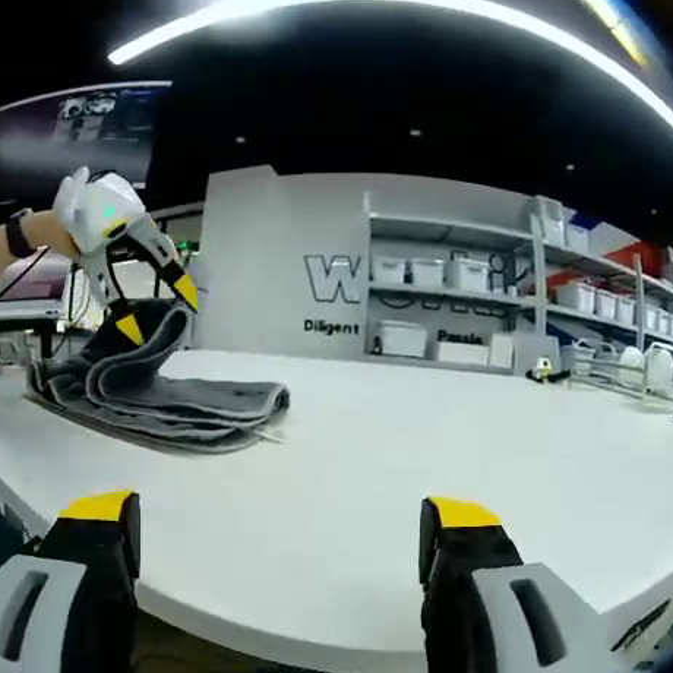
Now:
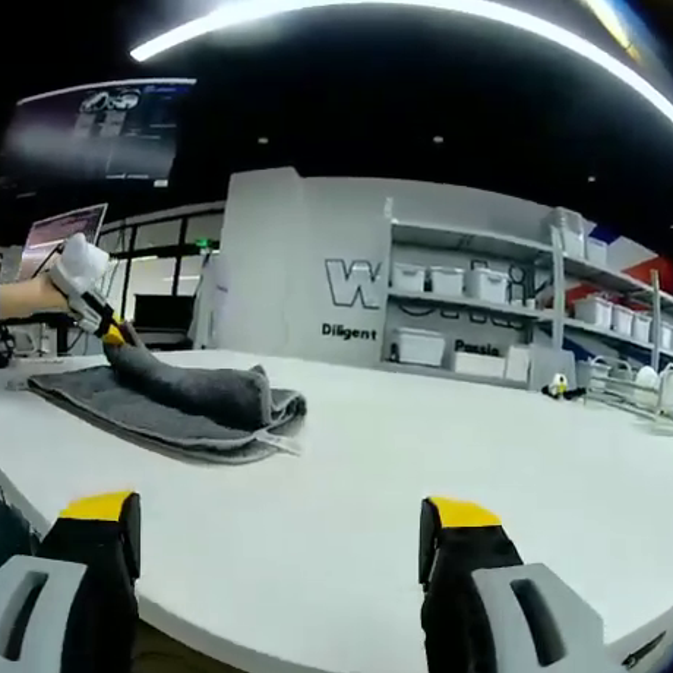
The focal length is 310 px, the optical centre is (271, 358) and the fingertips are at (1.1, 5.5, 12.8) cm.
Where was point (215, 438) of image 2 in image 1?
[199, 429]
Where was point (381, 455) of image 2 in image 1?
[365, 442]
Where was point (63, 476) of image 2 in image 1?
[57, 476]
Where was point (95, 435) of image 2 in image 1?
[85, 435]
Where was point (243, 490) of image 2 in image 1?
[235, 481]
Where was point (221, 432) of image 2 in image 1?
[206, 424]
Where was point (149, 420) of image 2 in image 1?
[134, 415]
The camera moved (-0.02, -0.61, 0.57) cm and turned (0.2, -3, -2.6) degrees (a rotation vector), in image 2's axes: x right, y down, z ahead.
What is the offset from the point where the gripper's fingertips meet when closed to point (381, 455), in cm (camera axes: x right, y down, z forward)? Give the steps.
In image 1: (365, 442)
Lens distortion: small
Without the rotation = (365, 442) rotated by (-0.2, 3, 2.6) degrees = (379, 449)
Parallax in y = 449 - 455 = -6 px, too small to triangulate
Depth by eye ≈ 28.9 cm
Right of the camera ≈ 11.0 cm
Down from the camera ≈ 9.8 cm
Offset = (right, down, depth) - fingertips = (11.0, 9.8, 28.9) - (1.1, 5.5, 12.8) = (9.9, 4.3, 16.1) cm
Between the fingers? no
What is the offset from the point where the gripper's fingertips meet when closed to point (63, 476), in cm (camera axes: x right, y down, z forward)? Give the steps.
In image 1: (57, 476)
Lens distortion: too large to triangulate
Depth by eye ≈ 17.1 cm
Right of the camera ≈ -14.7 cm
Down from the camera ≈ 8.3 cm
Offset = (right, down, depth) - fingertips = (-14.7, 8.3, 17.1) - (1.1, 5.5, 12.8) = (-15.8, 2.8, 4.3) cm
Between the fingers? no
